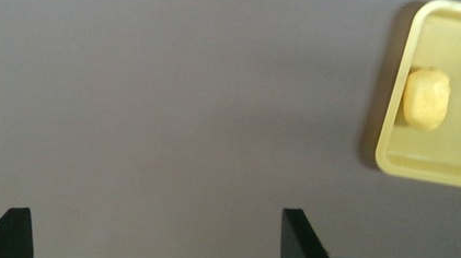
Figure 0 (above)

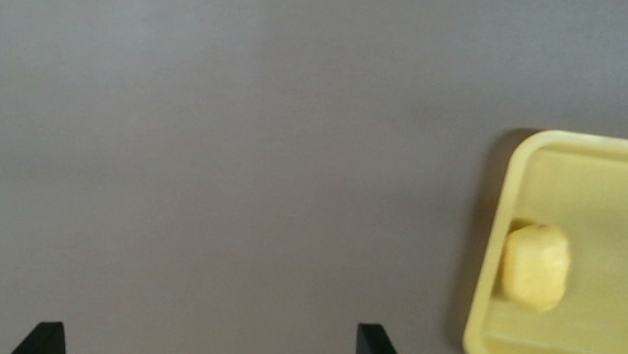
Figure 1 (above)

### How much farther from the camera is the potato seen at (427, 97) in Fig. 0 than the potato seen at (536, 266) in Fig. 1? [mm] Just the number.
100

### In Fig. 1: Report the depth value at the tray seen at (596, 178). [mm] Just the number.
484

